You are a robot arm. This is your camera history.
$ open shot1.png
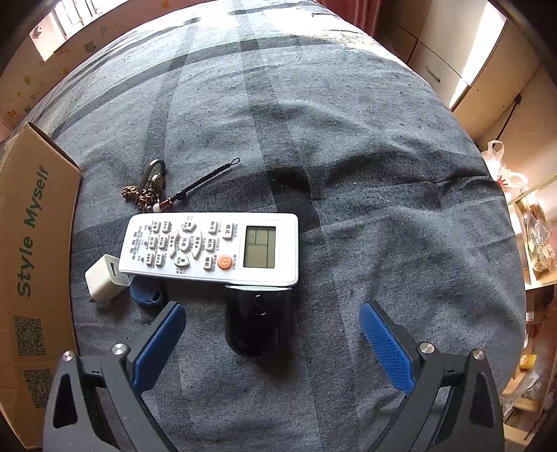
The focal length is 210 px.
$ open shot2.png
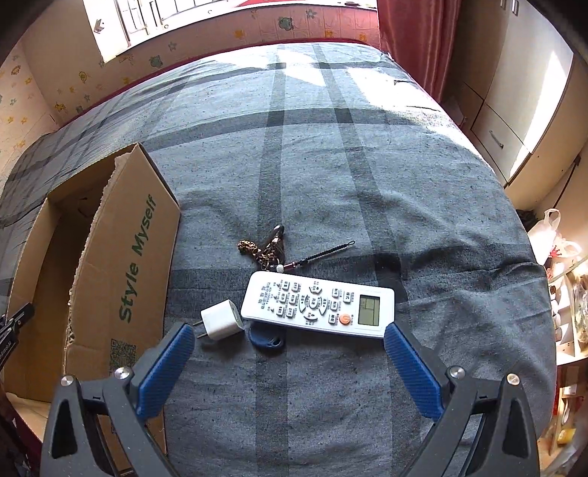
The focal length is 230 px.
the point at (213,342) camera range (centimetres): 19.0
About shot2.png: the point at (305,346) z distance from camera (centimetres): 18.2
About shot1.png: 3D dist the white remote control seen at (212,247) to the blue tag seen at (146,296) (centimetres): 6.6
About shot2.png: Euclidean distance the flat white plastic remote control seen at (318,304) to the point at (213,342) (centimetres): 10.2
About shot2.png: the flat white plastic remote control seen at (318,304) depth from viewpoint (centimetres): 19.0
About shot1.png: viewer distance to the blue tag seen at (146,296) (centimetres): 13.3
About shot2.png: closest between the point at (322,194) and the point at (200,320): point at (200,320)
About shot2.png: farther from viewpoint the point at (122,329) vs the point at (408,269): point at (408,269)
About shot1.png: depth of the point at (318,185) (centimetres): 15.1
